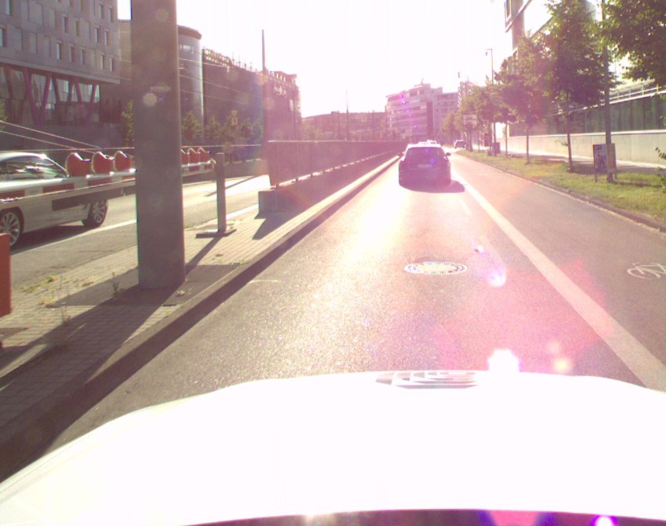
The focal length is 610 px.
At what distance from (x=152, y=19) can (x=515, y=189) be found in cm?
1331

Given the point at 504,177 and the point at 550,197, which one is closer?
the point at 550,197

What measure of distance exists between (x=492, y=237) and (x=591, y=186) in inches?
313

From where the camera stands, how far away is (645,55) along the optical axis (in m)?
12.3

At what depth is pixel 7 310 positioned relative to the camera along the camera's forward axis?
180 inches

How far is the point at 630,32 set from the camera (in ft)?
40.8

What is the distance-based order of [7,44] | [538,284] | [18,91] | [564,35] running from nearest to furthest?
[538,284], [564,35], [7,44], [18,91]

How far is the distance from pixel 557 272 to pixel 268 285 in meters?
3.23

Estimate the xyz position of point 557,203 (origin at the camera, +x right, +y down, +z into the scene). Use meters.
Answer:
(5.22, -1.30, 13.54)

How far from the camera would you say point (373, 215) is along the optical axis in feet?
41.2

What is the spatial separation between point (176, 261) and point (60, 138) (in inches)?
3337

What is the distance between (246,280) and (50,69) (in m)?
84.0

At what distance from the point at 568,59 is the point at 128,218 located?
15.8 metres

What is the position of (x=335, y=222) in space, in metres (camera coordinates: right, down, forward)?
(0.13, -0.77, 11.74)

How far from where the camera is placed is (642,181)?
52.7 ft

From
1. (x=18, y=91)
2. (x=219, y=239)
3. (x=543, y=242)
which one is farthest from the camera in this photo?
(x=18, y=91)

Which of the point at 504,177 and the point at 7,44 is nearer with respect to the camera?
the point at 504,177

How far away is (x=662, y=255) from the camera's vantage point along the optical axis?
294 inches

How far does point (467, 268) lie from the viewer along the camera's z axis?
7276 mm

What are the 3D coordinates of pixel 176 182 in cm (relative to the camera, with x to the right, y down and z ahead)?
(-158, -86, 664)

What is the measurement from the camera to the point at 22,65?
7476cm

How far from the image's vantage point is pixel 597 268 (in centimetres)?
696

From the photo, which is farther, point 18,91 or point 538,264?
point 18,91
